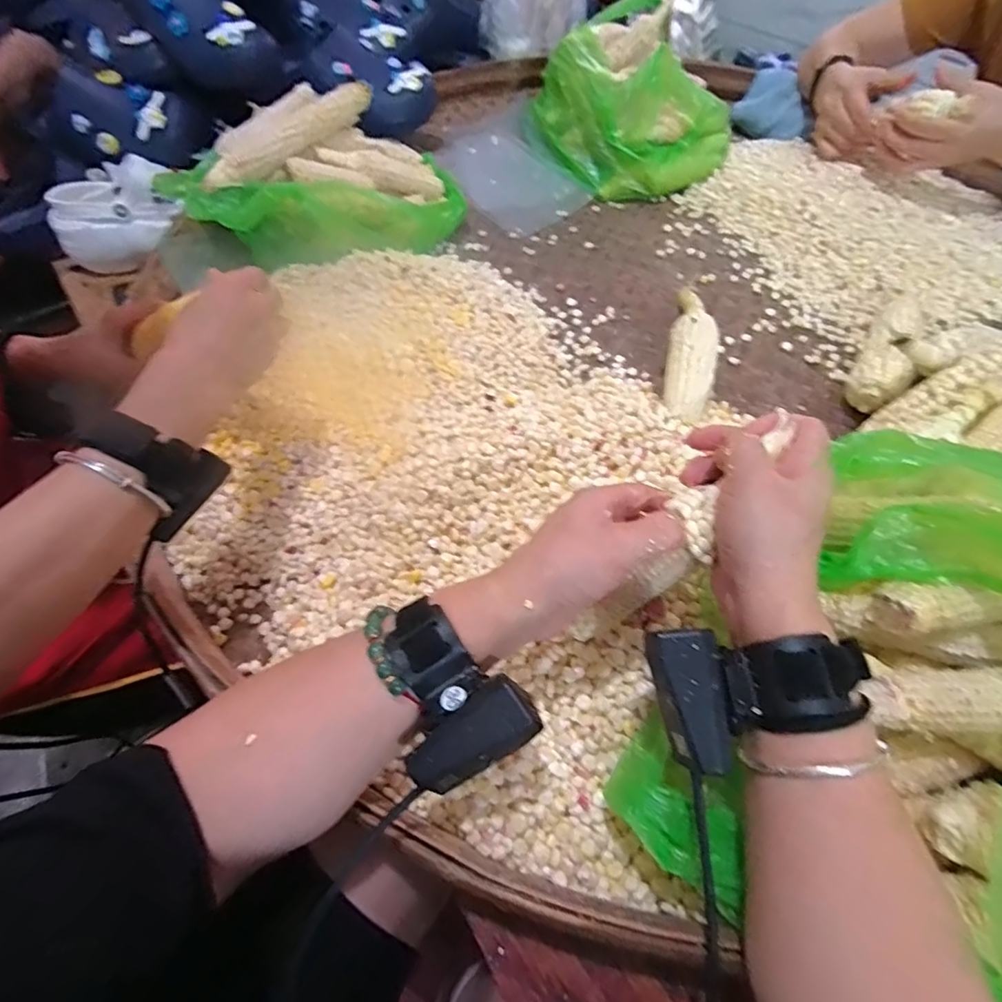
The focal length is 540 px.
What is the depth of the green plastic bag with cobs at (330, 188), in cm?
70.5
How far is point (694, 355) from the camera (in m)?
0.538
